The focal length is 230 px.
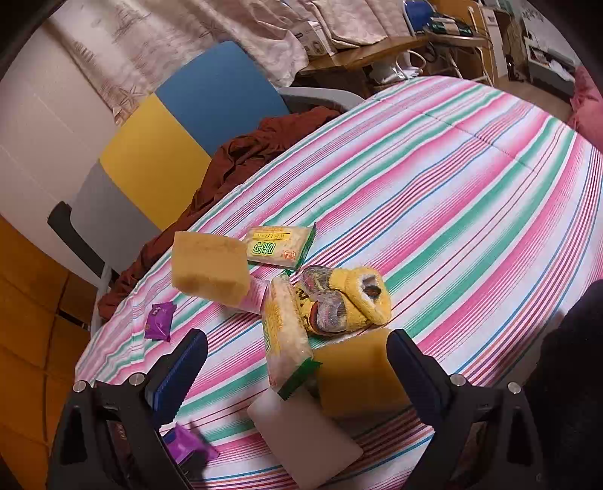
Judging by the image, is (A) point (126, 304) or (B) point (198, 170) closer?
(A) point (126, 304)

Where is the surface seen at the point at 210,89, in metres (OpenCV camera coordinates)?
(-0.329, -0.668, 0.660)

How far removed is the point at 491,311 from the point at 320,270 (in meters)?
0.151

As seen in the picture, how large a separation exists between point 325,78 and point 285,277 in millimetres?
875

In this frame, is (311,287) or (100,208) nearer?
(311,287)

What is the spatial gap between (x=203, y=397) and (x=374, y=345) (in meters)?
0.209

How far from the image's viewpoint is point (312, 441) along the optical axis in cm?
13.6

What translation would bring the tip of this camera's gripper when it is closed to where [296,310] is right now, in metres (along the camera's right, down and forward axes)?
(-0.001, 0.000, 0.052)

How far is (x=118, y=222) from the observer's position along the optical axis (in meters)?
0.807

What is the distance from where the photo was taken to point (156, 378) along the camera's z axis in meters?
0.066

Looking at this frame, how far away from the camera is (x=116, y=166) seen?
0.689 metres

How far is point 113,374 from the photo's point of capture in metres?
0.355

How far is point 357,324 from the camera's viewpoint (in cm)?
16.9

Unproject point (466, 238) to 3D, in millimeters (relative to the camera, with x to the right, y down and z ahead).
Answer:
(159, -24, 175)

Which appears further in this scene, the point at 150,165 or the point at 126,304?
the point at 150,165

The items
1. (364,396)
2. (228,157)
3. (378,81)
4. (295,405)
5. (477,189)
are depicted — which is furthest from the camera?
(378,81)

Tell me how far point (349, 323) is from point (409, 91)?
476 mm

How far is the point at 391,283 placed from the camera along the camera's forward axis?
0.195m

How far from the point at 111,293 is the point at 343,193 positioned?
2.444ft

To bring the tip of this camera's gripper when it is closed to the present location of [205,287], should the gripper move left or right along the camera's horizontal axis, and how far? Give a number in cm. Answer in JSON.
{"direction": "left", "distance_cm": 7.2}

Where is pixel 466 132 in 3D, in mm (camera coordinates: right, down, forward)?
(244, -189, 227)

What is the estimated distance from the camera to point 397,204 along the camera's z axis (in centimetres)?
23.4

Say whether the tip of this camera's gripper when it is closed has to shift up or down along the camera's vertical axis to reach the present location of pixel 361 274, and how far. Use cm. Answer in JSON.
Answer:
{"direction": "up", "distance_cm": 2.9}

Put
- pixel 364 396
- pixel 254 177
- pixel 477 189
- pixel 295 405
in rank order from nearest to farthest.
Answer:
1. pixel 364 396
2. pixel 295 405
3. pixel 477 189
4. pixel 254 177

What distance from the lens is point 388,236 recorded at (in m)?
0.221

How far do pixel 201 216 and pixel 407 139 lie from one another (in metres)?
0.408

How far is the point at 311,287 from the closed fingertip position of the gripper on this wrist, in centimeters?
5.6
